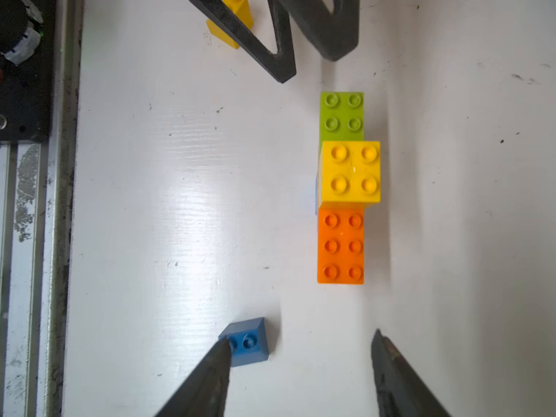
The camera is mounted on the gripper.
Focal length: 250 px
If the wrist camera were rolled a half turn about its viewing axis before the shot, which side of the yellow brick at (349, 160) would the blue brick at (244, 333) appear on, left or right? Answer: right
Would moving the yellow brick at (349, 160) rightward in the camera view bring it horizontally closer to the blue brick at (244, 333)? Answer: no
